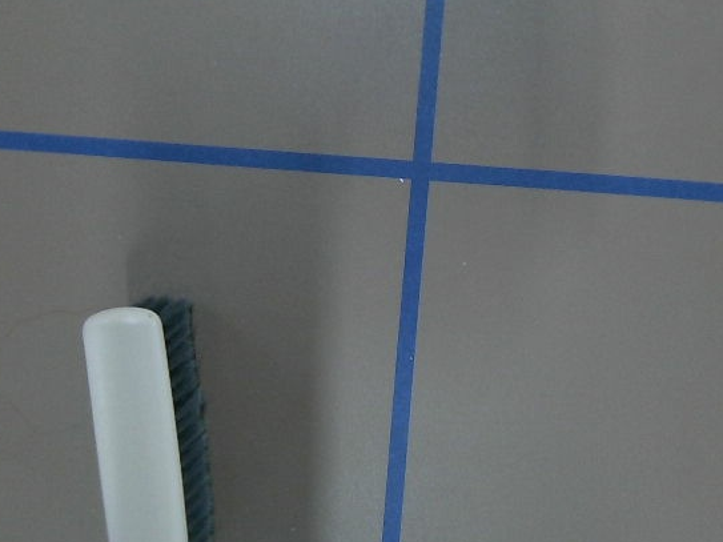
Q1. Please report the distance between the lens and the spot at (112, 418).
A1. 29.5 cm

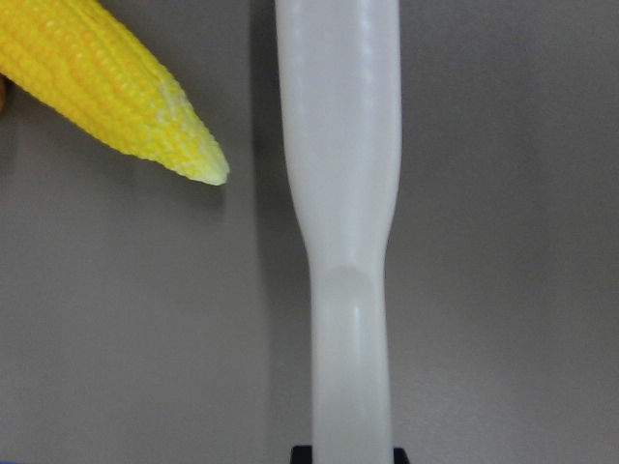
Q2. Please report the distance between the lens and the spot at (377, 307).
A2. 14.2 cm

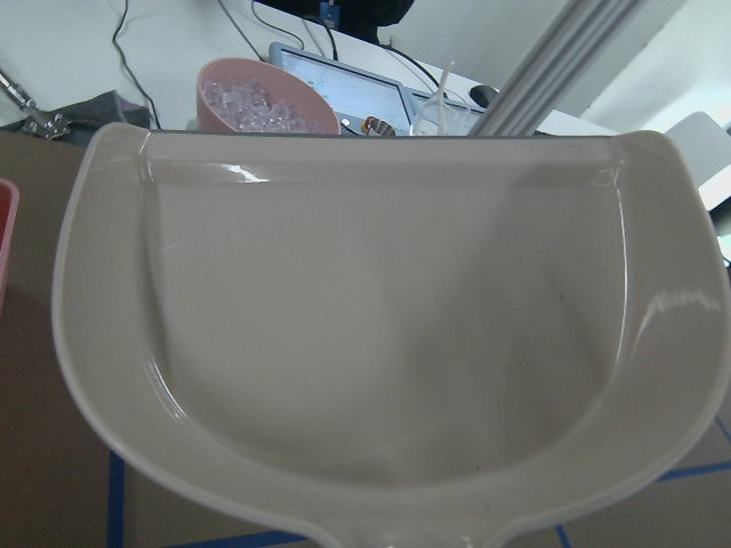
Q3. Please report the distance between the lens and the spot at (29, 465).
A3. 36.1 cm

